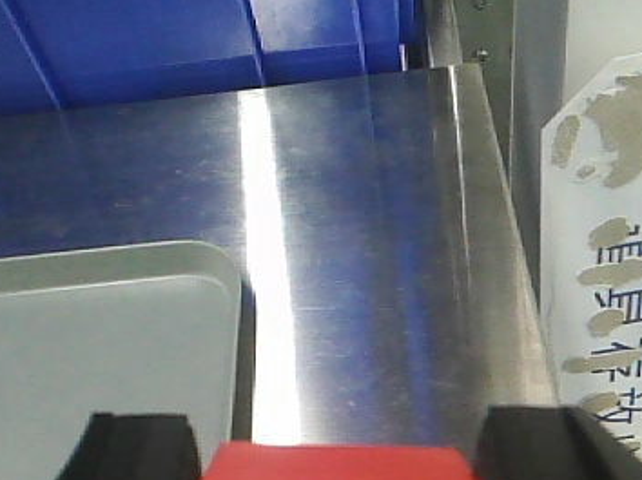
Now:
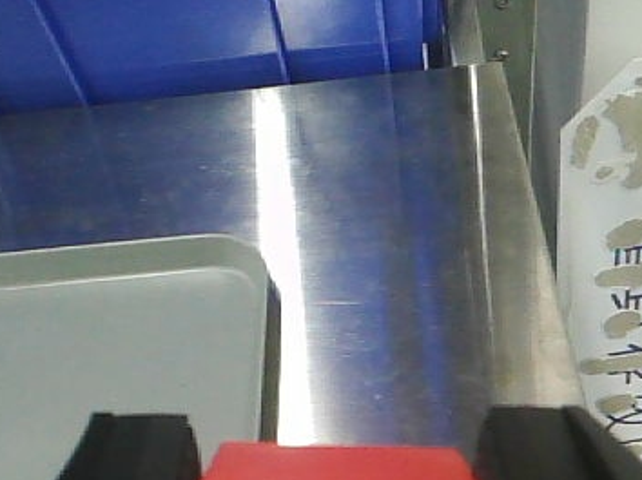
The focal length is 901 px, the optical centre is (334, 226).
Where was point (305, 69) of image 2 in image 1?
[282, 71]
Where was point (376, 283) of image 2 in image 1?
[352, 288]
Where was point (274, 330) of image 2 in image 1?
[250, 337]
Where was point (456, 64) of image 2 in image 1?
[433, 65]
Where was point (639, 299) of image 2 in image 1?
[622, 297]
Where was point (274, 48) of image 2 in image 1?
[250, 50]
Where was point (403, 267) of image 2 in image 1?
[380, 271]
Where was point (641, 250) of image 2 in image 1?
[623, 249]
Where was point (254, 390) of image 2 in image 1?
[229, 398]
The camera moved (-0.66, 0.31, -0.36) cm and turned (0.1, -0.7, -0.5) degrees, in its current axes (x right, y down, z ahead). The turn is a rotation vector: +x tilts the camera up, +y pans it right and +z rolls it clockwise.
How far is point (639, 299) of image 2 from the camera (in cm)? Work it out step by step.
In image 1: (622, 297)
Lens distortion: small
With the camera's turn undone = (622, 297) rotated by (-0.1, 0.7, 0.5) degrees = (634, 301)
Disparity in x = 634 - 639 = -5 px, too small to triangulate
Depth ≈ 96.9 cm
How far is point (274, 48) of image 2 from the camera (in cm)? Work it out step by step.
In image 1: (250, 50)
Lens distortion: small
With the camera's turn undone = (250, 50) rotated by (-0.1, 0.7, 0.5) degrees = (263, 51)
Disparity in x = 263 - 274 = -11 px
Pixels from centre = 263 - 334 = -71 px
Depth = (focal length × move right - pixels from centre × move ahead) / disparity = (901 × (-0.66) - (-71) × (-0.36)) / (-11) = (-594.66 - 25.56) / (-11) = -620.22 / (-11) = 56.4 cm
